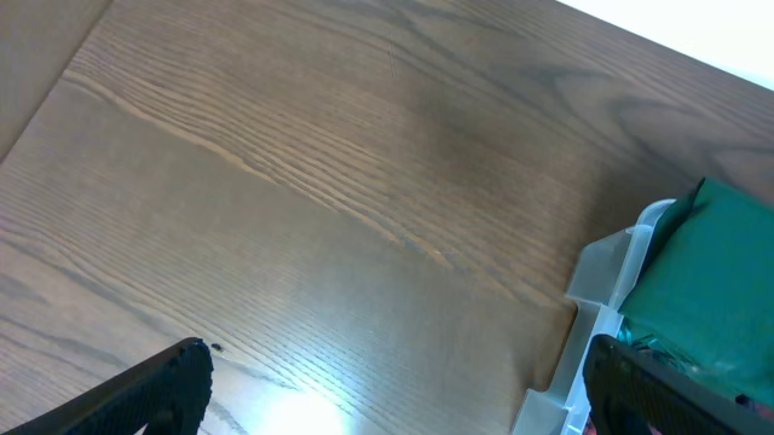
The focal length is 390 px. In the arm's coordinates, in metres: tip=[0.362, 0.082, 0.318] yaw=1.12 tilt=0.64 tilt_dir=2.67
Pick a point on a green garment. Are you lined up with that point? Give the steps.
Green garment: at (699, 301)
Where the gripper would land if lowered vertically: (382, 307)
Gap right in the image ≈ 0.231 m
Gap up in the image ≈ 0.011 m
Image right, in the arm's axes = (cos(yaw), sin(yaw)) = (cos(1.12), sin(1.12)) = (0.436, 0.900)
Image up, in the arm's axes = (-sin(yaw), cos(yaw)) = (-0.900, 0.436)
Move = gap right × image right + gap up × image up = 0.231 × (0.436, 0.900) + 0.011 × (-0.900, 0.436) = (0.091, 0.213) m
Target = tip + move = (0.362, 0.082) + (0.091, 0.213) = (0.453, 0.295) m
Length of the move = √(0.091² + 0.213²) = 0.232 m
Lined up (within 0.02 m)? 0.232 ≥ 0.02, so no
